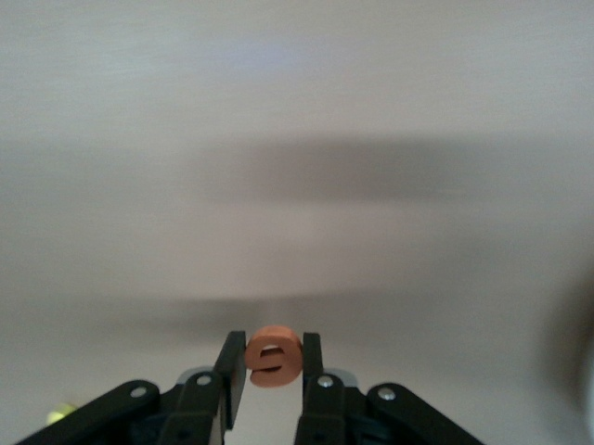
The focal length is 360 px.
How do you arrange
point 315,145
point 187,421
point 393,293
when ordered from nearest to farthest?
point 187,421 < point 315,145 < point 393,293

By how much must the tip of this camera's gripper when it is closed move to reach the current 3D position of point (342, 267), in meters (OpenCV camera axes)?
(0.034, -0.036, 0.031)

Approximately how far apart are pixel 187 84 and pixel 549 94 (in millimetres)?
173

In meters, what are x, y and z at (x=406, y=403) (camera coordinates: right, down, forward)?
(0.031, 0.053, 0.104)

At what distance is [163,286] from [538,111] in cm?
21.1

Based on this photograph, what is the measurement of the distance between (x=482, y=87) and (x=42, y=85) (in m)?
0.206

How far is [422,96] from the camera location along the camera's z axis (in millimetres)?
170

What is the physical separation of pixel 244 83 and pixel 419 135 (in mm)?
88

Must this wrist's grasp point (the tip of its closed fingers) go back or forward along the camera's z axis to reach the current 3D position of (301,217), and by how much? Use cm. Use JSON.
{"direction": "forward", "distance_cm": 2.2}

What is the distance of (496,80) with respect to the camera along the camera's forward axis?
169 mm

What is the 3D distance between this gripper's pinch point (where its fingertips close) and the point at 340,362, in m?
0.064

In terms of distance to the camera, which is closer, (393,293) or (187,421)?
(187,421)

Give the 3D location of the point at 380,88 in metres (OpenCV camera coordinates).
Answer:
(0.038, -0.064, 0.168)

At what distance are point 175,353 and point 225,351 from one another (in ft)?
0.278

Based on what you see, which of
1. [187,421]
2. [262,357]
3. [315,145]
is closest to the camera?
[187,421]

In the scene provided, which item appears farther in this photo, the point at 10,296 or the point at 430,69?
the point at 10,296

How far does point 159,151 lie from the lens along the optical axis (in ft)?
0.570

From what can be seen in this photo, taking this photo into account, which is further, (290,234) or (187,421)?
(290,234)

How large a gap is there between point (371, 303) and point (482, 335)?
0.232 feet

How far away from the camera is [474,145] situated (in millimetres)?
178

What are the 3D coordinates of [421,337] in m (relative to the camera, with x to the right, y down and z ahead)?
(0.072, 0.067, 0.210)

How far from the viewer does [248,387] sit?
21.6 cm

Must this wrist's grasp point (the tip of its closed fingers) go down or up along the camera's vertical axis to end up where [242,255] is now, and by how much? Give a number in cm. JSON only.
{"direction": "up", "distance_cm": 4.3}

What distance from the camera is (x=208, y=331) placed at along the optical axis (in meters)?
0.204

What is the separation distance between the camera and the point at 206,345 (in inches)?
8.13

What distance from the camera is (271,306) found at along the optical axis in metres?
0.200

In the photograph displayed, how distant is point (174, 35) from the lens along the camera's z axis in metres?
0.159
